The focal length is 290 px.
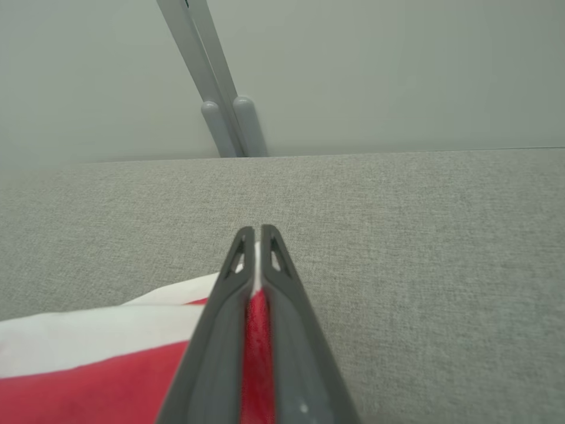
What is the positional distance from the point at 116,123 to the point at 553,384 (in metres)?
0.749

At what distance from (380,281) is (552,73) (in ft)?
1.614

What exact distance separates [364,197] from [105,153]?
72.8 cm

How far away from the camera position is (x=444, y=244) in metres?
0.177

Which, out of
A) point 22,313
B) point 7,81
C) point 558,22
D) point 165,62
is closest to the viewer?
point 22,313

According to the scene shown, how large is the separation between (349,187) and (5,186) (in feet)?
1.301

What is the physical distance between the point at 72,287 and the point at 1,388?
2.87 inches

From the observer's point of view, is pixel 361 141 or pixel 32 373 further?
pixel 361 141

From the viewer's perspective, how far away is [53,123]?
2.091ft

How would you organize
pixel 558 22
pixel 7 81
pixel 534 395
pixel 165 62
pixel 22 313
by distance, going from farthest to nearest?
pixel 7 81 → pixel 165 62 → pixel 558 22 → pixel 22 313 → pixel 534 395

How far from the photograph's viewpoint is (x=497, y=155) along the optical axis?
0.222 m

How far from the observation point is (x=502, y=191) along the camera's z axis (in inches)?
7.71

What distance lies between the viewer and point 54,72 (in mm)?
522

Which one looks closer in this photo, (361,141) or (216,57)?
(216,57)

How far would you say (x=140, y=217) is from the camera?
0.230 m

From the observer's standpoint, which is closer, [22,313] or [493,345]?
[493,345]

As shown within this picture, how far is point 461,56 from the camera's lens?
1.440 feet

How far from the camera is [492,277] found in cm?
16.2

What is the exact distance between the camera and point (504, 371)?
135 mm

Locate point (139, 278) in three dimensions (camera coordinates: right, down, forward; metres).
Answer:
(-0.098, 0.046, 0.190)

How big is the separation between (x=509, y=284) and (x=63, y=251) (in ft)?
0.983

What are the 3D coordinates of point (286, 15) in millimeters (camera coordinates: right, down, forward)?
(6, -282, 415)

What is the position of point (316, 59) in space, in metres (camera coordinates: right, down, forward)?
(0.053, -0.240, 0.463)
